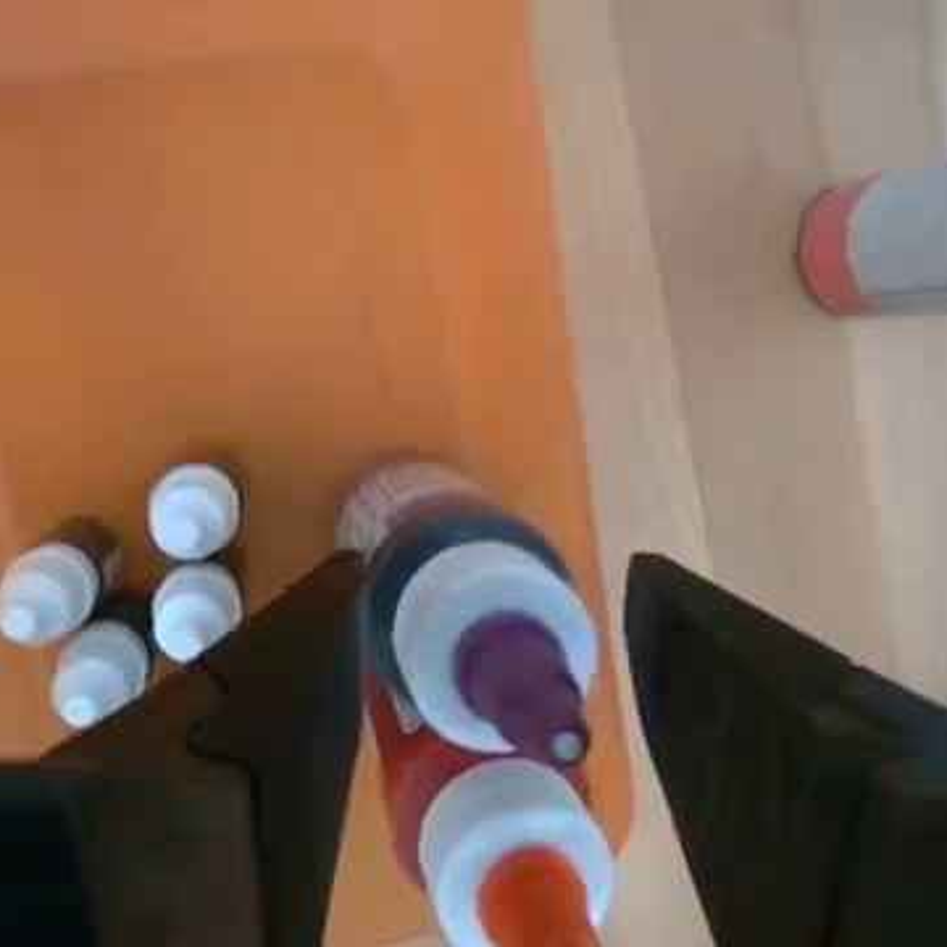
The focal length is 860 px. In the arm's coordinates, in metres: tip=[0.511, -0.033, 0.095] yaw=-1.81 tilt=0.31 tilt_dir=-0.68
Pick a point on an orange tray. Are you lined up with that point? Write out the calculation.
Orange tray: at (122, 235)
Where the gripper would land: (502, 621)
Gap right in the image ≈ -0.065 m
Gap up in the image ≈ 0.065 m
Image right, in the arm's axes = (cos(yaw), sin(yaw)) = (cos(-1.81), sin(-1.81)) = (-0.237, -0.972)
Image up, in the arm's axes = (-sin(yaw), cos(yaw)) = (0.972, -0.237)
Move = gap right × image right + gap up × image up = -0.065 × (-0.237, -0.972) + 0.065 × (0.972, -0.237) = (0.079, 0.048) m
Target = tip + move = (0.511, -0.033) + (0.079, 0.048) = (0.590, 0.015) m
Length of the move = √(0.079² + 0.048²) = 0.092 m
Lined up (within 0.02 m)? 0.092 ≥ 0.02, so no
